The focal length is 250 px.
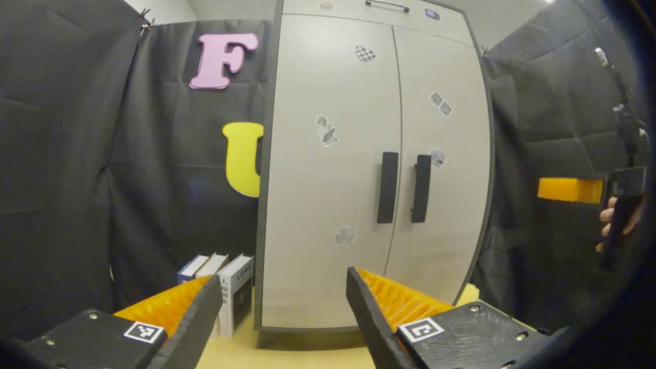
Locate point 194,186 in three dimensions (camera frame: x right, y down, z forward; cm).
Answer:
(-53.6, 2.0, 89.6)

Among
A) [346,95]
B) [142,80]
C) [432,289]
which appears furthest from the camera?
[142,80]

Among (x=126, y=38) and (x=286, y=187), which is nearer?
(x=286, y=187)

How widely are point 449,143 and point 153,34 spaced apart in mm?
1404

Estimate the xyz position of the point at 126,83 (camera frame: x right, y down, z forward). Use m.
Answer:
(-0.917, -0.509, 0.760)

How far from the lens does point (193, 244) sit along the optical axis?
915mm

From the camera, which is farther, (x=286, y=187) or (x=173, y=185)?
(x=173, y=185)

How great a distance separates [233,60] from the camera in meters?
0.924

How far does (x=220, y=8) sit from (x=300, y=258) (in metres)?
2.795

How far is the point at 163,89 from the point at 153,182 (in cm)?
48.8

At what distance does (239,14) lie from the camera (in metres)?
1.918

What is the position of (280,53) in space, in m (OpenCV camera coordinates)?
(-0.092, -0.314, 0.446)

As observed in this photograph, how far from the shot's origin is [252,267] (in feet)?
2.372

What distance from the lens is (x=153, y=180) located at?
2.757 ft

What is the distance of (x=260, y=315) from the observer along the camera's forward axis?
1.682ft

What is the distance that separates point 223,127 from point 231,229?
488mm

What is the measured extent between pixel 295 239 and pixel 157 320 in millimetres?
423

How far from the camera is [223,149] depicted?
3.028ft

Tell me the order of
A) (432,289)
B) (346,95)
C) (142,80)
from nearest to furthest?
1. (346,95)
2. (432,289)
3. (142,80)

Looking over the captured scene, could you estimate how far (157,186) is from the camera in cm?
84.8

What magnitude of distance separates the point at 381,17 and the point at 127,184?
1166 millimetres

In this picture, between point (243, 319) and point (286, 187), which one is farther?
point (243, 319)

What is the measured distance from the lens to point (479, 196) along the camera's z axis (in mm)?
578
